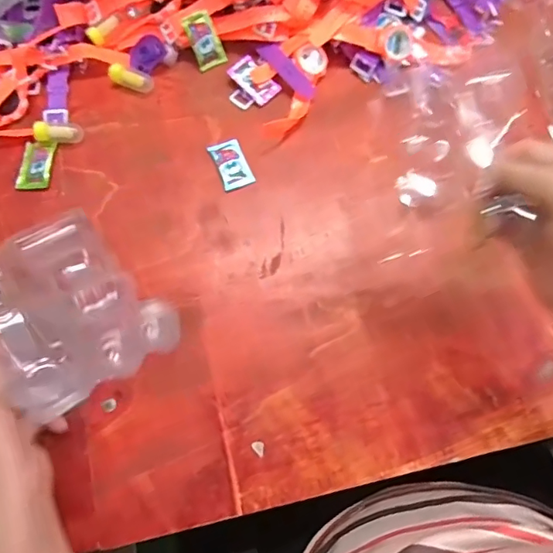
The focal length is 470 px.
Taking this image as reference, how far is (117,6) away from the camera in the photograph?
49.4 centimetres

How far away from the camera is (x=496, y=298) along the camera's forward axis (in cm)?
41.9

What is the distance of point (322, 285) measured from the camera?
0.431 m

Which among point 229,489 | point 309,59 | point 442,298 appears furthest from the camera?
point 309,59

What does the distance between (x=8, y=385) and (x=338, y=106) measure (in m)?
0.395

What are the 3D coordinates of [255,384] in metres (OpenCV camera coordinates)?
(-0.018, 0.094, 0.408)

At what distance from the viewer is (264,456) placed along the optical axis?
38.6cm

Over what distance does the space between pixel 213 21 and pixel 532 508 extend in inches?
21.49

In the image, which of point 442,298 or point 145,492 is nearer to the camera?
point 145,492

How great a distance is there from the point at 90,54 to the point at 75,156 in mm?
114

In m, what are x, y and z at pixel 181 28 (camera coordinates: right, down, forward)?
(-0.100, -0.262, 0.493)

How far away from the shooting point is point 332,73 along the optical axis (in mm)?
498

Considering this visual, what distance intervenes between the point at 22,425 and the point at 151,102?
33.4 centimetres

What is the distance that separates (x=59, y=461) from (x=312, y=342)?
23.2 centimetres

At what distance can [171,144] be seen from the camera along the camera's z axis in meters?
0.479

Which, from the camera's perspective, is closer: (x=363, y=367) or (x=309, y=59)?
(x=363, y=367)

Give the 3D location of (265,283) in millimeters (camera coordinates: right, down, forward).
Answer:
(-10, 6, 430)

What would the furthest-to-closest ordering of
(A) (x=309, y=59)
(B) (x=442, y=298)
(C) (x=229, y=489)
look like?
1. (A) (x=309, y=59)
2. (B) (x=442, y=298)
3. (C) (x=229, y=489)

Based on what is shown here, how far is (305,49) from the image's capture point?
476 mm

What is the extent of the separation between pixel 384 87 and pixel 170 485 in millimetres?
434

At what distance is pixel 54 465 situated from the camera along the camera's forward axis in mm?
380

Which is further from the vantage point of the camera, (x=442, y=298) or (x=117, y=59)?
(x=117, y=59)

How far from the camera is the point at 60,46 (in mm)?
480
